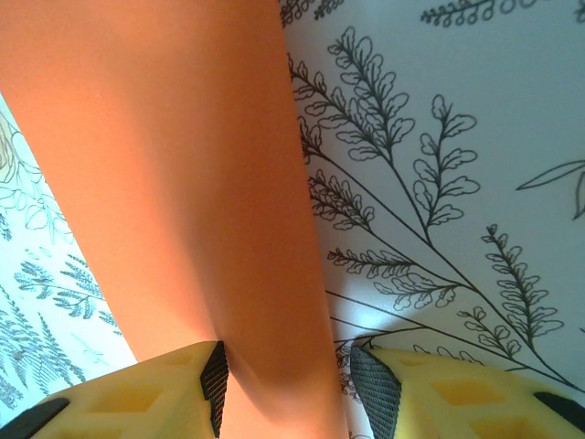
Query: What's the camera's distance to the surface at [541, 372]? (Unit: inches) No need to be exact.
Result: That's 3 in.
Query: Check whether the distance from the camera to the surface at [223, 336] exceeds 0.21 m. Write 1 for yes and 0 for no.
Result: 0
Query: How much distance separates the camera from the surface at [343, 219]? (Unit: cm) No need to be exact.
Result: Its depth is about 7 cm.
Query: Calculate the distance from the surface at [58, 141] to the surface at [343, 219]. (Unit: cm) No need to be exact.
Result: Roughly 8 cm.
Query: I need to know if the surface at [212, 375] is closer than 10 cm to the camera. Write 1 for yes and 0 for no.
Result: 1
